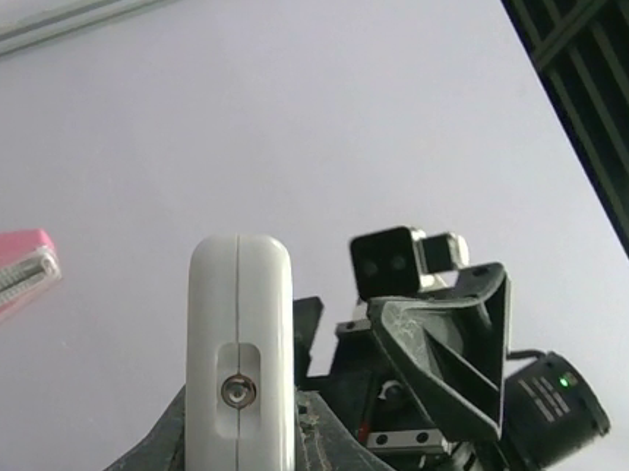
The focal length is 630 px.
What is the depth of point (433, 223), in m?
0.90
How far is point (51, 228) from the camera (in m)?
0.85
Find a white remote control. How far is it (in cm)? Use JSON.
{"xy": [240, 340], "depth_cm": 9.8}
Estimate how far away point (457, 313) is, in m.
0.28
